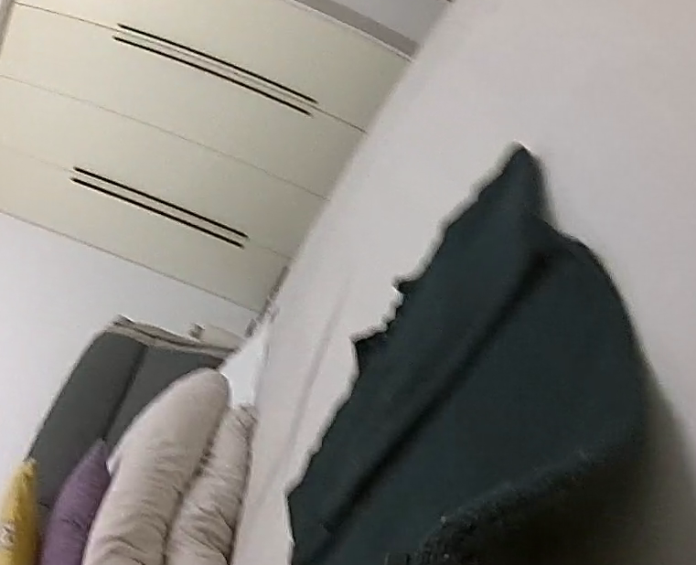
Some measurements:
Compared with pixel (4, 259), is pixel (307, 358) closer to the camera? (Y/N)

Y

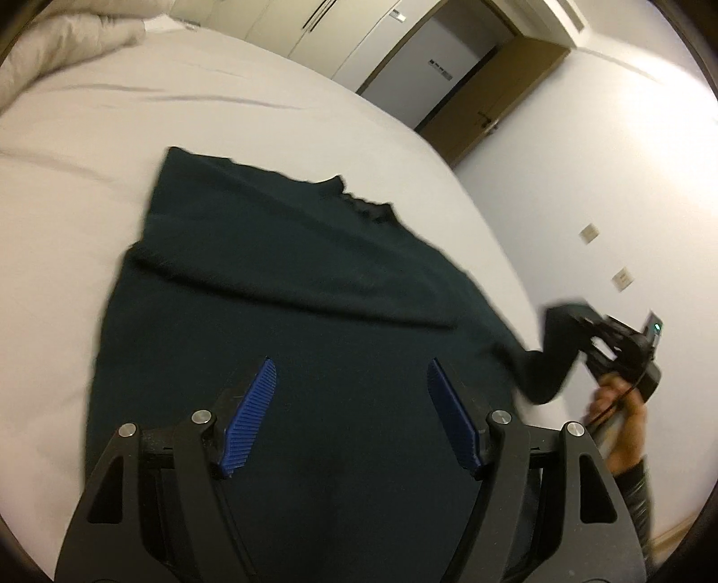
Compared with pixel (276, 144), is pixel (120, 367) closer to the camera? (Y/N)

Y

